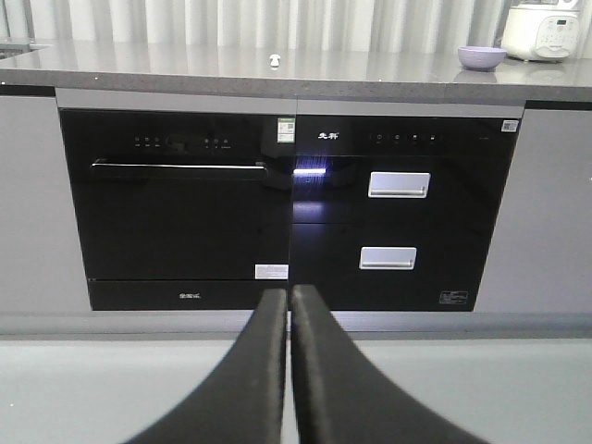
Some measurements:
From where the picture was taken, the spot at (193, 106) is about 1151 mm away.
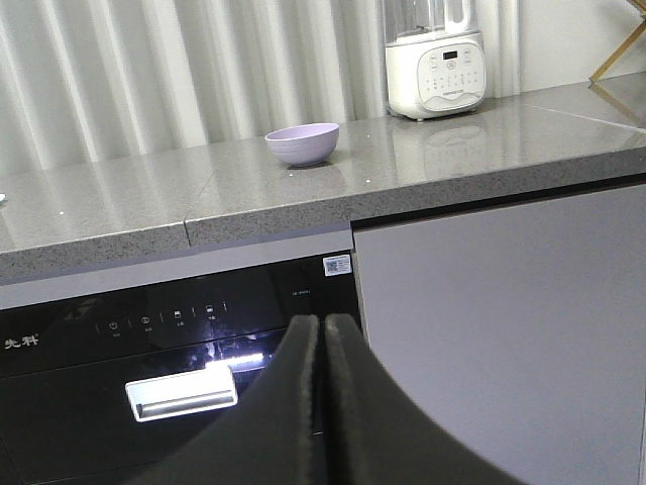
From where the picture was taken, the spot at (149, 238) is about 698 mm away.
